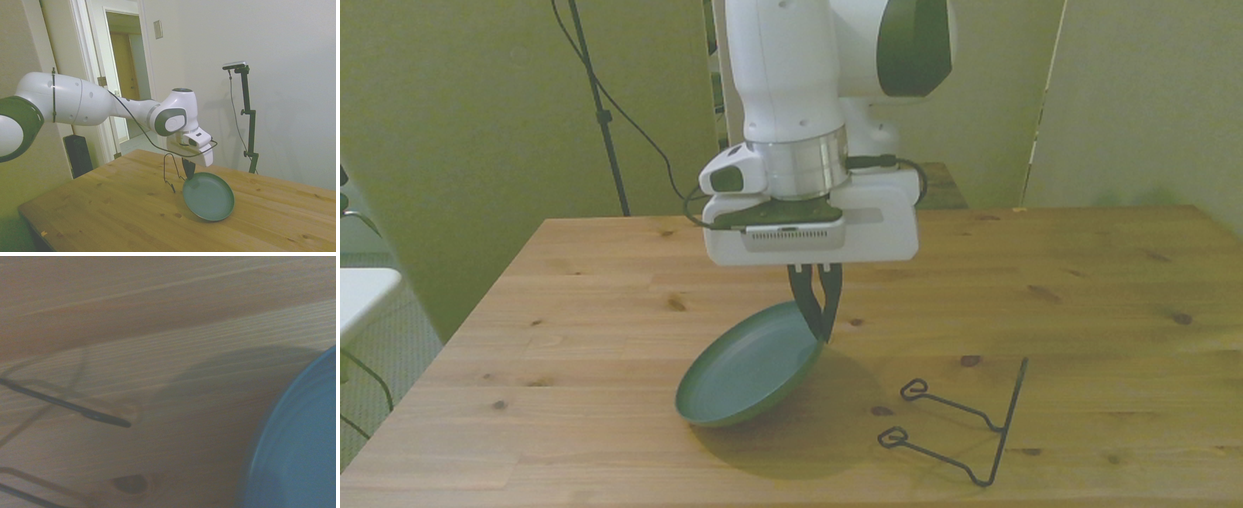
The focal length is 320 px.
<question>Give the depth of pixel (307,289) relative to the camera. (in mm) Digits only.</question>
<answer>241</answer>
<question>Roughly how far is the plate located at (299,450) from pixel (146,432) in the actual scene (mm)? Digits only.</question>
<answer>109</answer>
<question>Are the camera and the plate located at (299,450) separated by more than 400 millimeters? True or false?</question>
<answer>False</answer>
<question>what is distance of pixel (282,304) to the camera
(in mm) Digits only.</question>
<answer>242</answer>
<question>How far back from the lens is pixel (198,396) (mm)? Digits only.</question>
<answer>242</answer>
